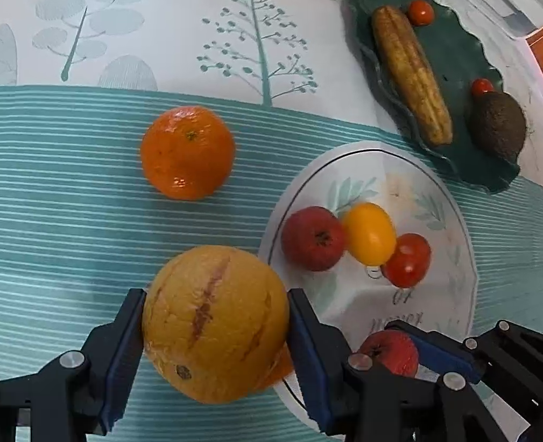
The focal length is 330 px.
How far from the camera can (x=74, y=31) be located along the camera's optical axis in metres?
0.160

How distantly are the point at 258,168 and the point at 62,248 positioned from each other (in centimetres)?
11.5

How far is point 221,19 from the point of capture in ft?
0.662

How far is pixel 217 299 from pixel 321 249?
3.27 inches

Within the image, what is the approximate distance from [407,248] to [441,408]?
0.432ft

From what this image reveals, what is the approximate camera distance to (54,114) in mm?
149

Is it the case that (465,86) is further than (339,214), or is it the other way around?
(465,86)

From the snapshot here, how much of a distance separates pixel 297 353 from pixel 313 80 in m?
0.185

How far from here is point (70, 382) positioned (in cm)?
6.2

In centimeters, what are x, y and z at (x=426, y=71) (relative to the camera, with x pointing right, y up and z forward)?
(12.1, 10.8, 21.1)

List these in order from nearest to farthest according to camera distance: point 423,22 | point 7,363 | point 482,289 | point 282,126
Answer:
point 7,363
point 282,126
point 482,289
point 423,22

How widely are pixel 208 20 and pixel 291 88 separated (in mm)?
76

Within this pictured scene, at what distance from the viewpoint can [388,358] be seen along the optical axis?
13.6 cm

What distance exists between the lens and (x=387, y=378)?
0.076 meters

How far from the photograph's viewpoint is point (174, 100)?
0.177 metres

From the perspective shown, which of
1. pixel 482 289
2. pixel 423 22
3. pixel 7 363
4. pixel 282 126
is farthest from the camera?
pixel 423 22

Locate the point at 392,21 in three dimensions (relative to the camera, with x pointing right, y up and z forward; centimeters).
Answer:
(10.5, 15.6, 22.0)

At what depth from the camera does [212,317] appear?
88 mm

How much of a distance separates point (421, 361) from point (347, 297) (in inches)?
2.40

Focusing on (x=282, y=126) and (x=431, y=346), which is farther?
(x=282, y=126)

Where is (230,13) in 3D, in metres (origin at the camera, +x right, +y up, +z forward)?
(-0.024, 0.150, 0.206)

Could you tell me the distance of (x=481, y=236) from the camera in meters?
0.260
